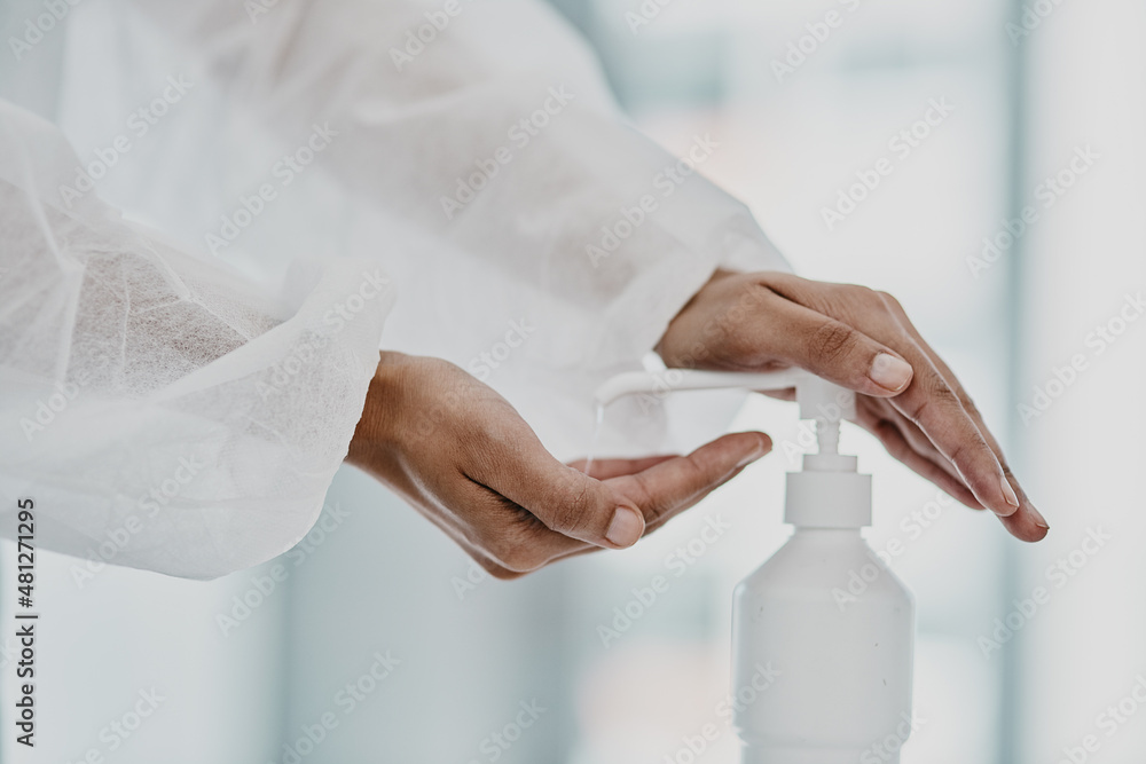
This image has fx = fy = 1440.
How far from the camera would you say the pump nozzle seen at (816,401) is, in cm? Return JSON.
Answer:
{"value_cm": 57.1}
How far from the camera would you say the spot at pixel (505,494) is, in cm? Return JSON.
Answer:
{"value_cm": 53.7}
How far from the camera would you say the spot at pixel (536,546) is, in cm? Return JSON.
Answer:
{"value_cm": 56.1}
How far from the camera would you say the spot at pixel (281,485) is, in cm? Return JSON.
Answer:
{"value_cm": 48.5}
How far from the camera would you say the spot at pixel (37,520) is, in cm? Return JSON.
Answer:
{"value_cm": 46.9}
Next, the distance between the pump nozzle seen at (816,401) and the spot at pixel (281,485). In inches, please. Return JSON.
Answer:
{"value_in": 8.5}
